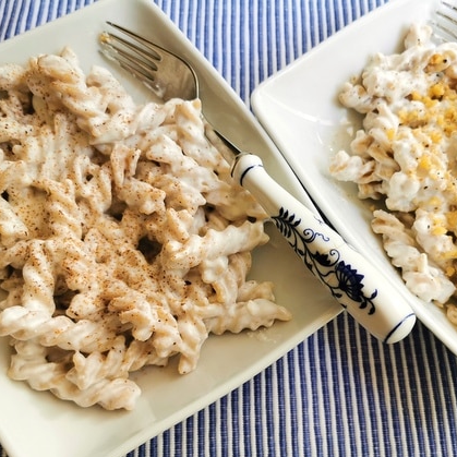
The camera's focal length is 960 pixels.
Input: Length of the fork located at (274, 197), in inches? Leave out the unit.
Output: 7.7
Input: Range to the fork located at (274, 197), in inches? Leave out the unit.
Output: 17.2
